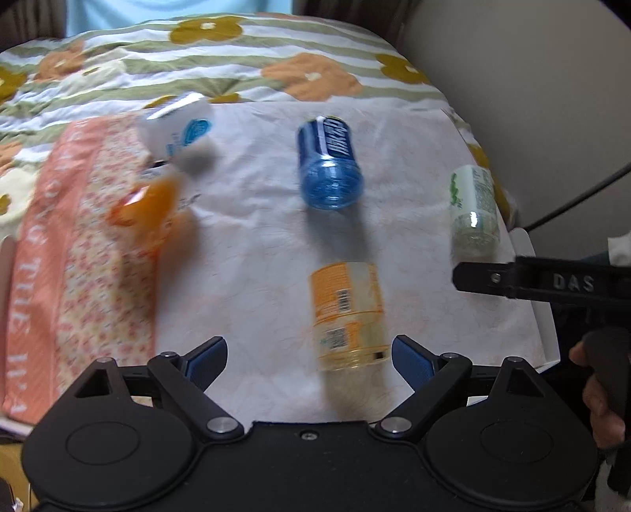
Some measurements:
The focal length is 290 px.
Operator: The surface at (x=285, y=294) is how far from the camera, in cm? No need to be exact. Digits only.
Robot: 26
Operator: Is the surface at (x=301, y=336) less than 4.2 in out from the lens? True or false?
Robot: False
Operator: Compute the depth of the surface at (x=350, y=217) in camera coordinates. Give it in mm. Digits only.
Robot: 310
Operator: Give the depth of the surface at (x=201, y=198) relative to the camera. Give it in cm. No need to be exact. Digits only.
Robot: 28
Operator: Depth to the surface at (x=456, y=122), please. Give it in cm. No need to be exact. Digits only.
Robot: 68
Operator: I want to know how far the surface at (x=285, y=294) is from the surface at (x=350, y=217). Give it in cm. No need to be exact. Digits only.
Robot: 11
